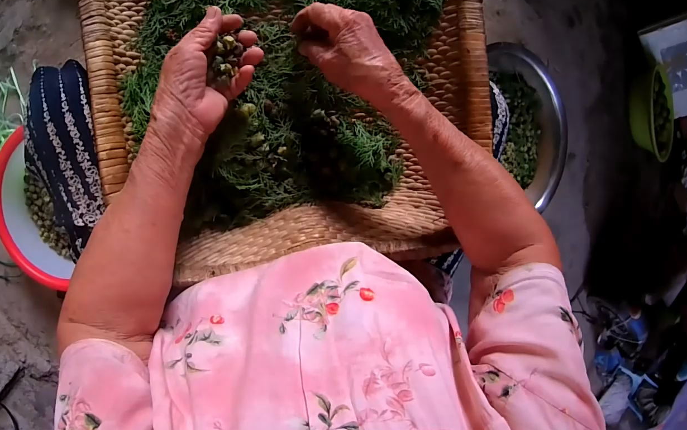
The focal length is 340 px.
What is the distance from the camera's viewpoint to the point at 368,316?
0.886 feet

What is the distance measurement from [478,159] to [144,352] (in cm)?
32.5

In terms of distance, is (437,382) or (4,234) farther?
(4,234)

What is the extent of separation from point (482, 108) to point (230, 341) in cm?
32.6

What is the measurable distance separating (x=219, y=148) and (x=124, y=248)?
0.148 metres

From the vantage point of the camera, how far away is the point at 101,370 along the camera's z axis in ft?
0.582

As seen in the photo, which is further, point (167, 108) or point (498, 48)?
point (498, 48)

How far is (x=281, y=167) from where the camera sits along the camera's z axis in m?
0.375

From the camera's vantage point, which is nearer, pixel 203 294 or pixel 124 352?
pixel 124 352

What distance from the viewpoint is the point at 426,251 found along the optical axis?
34.6 cm

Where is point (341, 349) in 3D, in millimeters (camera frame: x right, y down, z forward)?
(2, 101, 247)

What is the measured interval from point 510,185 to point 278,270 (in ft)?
0.716

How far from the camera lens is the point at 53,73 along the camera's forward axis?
0.220 m

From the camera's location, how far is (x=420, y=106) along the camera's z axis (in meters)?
0.281

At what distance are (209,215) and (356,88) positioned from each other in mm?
215

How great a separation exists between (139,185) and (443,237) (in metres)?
0.297

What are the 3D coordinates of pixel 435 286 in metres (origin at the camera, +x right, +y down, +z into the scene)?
(0.118, 0.091, 0.418)

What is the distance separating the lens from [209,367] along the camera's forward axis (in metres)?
0.211

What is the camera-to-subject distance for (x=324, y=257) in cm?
30.9

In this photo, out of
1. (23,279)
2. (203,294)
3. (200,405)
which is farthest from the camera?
(23,279)

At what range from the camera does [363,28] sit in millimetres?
270

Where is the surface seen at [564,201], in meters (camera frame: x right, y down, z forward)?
(0.809, -0.026, 1.056)

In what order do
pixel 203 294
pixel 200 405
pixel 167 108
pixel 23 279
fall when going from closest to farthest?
pixel 200 405 → pixel 167 108 → pixel 203 294 → pixel 23 279
